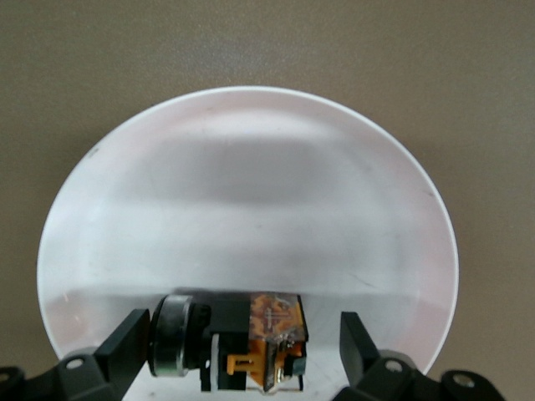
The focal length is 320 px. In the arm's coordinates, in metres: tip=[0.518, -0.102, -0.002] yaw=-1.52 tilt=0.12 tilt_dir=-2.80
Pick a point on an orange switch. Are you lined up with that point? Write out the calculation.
Orange switch: pixel (252, 342)
Spot straight below the gripper: (248, 319)
Gap right in the image ≈ 0.002 m
Gap up in the image ≈ 0.009 m (measured in the arm's xy plane; from this camera angle, the point appears below the landing spot)
Image right, in the arm's axes = (cos(yaw), sin(yaw)) = (cos(-1.52), sin(-1.52)) = (0.051, -0.999)
Image up, in the arm's axes = (-sin(yaw), cos(yaw)) = (0.999, 0.051)
Move = gap right × image right + gap up × image up = 0.002 × (0.051, -0.999) + 0.009 × (0.999, 0.051) = (0.009, -0.002) m
New position = tip + move = (0.518, -0.102) + (0.009, -0.002) = (0.527, -0.104) m
Length of the move = √(0.009² + (-0.002)²) = 0.009 m
Lined up (within 0.02 m)? 0.009 < 0.02, so yes
